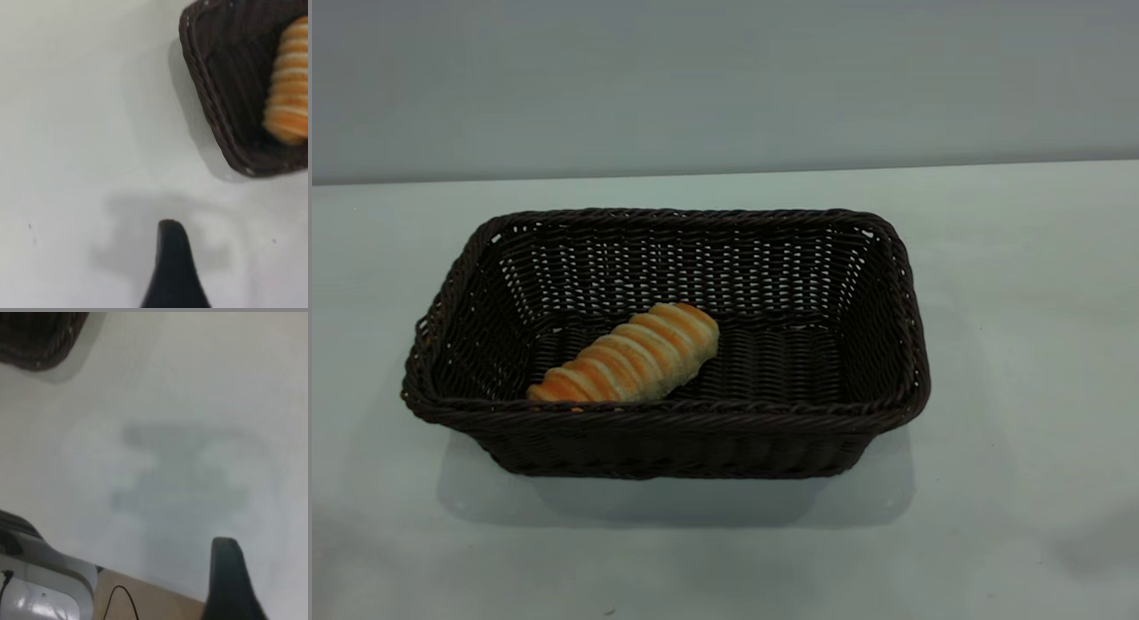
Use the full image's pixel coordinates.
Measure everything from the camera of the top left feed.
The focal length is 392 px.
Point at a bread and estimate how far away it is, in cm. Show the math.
Position in the image: (289, 97)
Edges: (285, 29), (285, 143)
Size in pixels = 143 - 29 = 114 px
Actual size ≈ 13.0 cm
Distance = focal length · actual size / size in pixels = 392 · 13.0 / 114 = 44.7 cm
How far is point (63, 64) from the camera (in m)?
0.521
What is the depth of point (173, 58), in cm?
50.1
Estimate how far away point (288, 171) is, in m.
0.379
